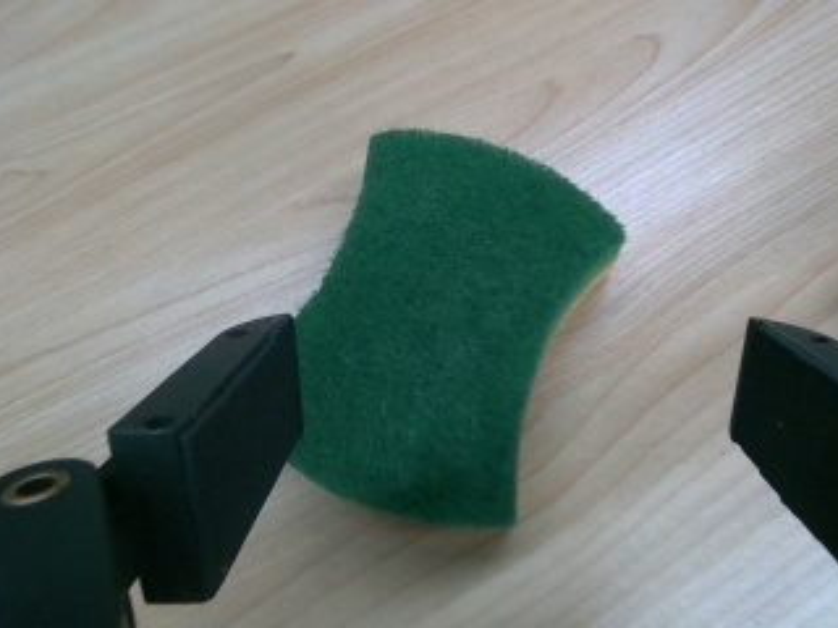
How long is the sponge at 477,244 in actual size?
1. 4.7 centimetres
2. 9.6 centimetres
2. 9.6 centimetres
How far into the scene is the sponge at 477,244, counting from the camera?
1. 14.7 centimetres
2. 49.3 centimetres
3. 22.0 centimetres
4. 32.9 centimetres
1. 14.7 centimetres
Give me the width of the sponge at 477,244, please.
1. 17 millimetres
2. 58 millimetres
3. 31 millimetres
2. 58 millimetres
